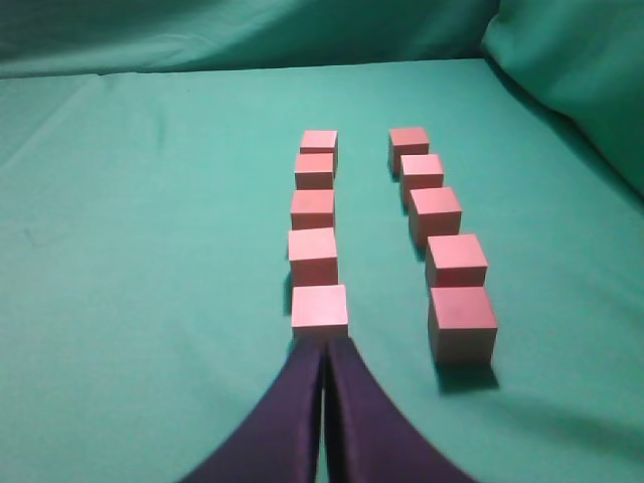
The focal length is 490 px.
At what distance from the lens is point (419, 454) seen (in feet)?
0.23

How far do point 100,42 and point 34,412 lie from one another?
0.60 m

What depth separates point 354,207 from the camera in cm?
38.5

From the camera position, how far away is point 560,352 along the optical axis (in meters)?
0.27

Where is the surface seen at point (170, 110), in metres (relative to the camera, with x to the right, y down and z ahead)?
(-0.174, -0.128, 0.561)

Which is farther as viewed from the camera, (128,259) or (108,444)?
(128,259)

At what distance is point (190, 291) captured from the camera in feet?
1.05

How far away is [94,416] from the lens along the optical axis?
0.825 feet

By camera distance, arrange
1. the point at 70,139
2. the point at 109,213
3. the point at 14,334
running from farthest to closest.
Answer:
1. the point at 70,139
2. the point at 109,213
3. the point at 14,334

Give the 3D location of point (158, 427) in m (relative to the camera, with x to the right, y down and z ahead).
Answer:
(-0.082, 0.101, 0.246)

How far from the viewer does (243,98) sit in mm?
582

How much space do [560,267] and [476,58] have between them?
0.42 metres

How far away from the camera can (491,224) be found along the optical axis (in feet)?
1.18

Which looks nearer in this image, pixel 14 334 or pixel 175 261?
pixel 14 334

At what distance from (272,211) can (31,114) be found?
1.205 ft

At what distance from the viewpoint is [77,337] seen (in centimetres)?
29.3

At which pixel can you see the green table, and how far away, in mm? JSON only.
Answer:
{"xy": [152, 253], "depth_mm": 353}

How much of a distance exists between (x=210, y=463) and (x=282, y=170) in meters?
0.38
